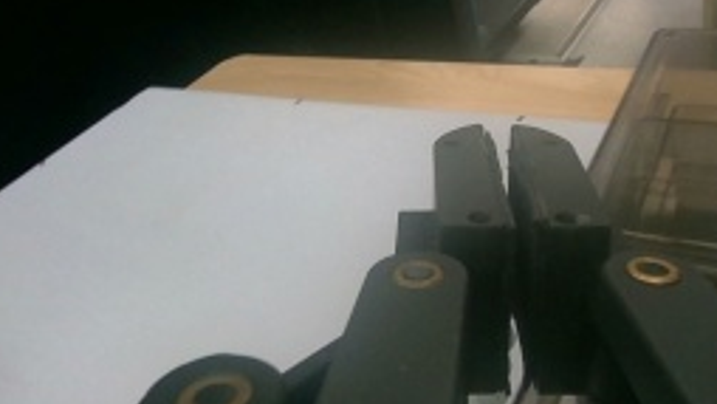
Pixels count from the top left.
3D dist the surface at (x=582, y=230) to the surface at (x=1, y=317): 423 millimeters
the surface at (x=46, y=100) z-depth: 902 millimeters
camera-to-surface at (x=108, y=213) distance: 474 millimeters
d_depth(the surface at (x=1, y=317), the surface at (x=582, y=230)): 338 millimeters
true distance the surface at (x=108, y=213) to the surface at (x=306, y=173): 151 millimeters
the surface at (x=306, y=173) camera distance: 432 millimeters
